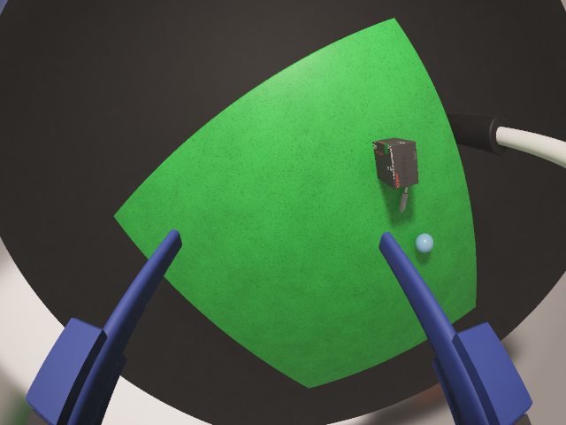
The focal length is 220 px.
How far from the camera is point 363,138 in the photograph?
338mm

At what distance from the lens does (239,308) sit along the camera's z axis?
1.584ft

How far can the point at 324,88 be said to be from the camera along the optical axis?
1.012 feet

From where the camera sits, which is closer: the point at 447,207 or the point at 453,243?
the point at 447,207

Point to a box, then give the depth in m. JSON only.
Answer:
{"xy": [396, 162], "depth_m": 0.283}

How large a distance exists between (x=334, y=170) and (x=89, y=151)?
1560 mm

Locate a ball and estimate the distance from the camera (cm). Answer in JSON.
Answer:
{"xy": [424, 243], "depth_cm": 37.4}

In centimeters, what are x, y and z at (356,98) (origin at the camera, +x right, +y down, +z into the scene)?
(11.9, -18.4, 31.3)

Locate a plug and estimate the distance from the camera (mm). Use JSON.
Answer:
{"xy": [403, 199], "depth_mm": 366}

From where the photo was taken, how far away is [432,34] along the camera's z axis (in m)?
0.763

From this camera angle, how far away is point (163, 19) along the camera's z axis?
2.489ft

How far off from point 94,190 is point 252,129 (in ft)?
4.896

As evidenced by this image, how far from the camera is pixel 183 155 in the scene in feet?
1.149

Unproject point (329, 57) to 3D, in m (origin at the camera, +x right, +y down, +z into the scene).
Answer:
(0.074, -0.247, 0.288)

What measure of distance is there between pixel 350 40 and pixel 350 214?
12.11 inches

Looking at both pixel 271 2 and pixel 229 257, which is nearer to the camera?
pixel 229 257

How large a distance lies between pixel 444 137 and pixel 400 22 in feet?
3.396

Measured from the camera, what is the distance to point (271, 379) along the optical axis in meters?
1.928

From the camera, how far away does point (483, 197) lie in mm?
1130

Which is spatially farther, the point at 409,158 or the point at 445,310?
the point at 445,310
